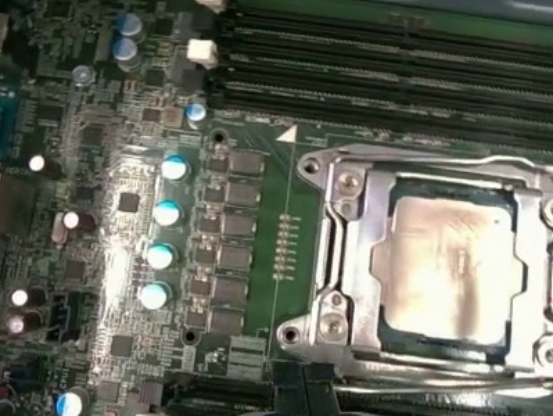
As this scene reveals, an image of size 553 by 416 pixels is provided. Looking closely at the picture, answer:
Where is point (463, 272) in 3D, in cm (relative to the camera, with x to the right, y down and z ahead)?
(5.9, 2.0, 17.7)

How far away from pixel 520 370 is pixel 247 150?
112 mm

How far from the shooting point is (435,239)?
7.01 inches

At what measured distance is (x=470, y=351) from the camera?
178 mm

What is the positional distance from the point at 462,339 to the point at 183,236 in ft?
0.310

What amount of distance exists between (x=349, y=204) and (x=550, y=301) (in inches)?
2.81

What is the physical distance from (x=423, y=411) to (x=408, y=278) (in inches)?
1.65

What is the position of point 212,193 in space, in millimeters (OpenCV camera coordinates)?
(-21, -5, 184)

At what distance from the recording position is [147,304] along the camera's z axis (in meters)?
0.172

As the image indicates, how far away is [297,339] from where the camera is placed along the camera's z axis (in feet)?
0.587

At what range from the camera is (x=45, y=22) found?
18.8 centimetres

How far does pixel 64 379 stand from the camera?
0.177 m

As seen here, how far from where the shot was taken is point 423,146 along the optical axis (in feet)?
0.616

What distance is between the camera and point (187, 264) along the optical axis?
18.2 centimetres

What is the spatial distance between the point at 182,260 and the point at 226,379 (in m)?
0.040

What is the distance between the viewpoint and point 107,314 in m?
0.179

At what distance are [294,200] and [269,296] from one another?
0.032 metres

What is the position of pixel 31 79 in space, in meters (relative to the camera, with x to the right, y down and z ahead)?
(-0.085, -0.044, 0.185)
